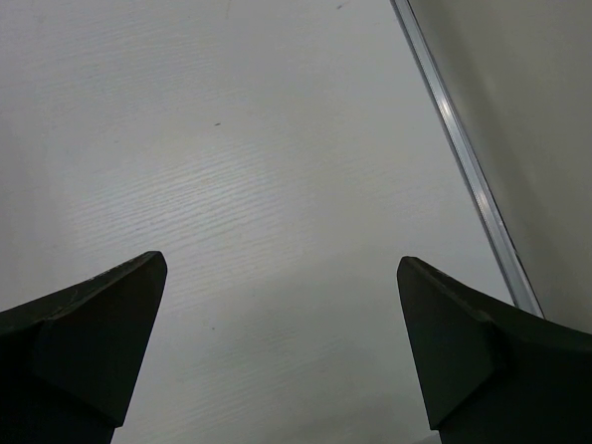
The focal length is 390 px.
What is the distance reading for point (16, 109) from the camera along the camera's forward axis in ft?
1.078

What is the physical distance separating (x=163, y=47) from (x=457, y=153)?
0.938 feet

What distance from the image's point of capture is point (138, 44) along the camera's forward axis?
347mm

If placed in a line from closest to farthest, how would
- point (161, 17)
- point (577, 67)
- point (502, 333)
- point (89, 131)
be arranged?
1. point (502, 333)
2. point (577, 67)
3. point (89, 131)
4. point (161, 17)

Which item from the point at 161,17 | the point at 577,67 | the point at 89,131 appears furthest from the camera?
the point at 161,17

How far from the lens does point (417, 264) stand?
0.435 ft

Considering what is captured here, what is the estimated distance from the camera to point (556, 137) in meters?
0.306

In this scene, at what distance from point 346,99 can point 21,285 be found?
0.311 m

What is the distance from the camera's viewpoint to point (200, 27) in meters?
0.354

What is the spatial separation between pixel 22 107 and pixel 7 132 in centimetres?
2.5

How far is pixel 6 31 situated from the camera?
0.340 meters

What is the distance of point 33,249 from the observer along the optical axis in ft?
1.015

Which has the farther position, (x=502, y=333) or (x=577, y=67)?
(x=577, y=67)

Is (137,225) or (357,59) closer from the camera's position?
(137,225)

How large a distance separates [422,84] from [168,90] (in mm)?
230

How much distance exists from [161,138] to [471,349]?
30.6 cm

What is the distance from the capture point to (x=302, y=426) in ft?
0.987

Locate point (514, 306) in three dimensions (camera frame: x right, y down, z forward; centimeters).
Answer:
(19.6, 7.5, 34.6)

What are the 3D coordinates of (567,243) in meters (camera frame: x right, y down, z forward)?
(0.231, 0.018, 0.327)

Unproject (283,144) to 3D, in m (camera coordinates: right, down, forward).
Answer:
(-0.011, -0.067, 0.340)

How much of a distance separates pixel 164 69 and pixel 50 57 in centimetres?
10.0

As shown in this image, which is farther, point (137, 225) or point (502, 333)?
point (137, 225)

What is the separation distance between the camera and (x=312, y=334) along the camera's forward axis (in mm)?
313
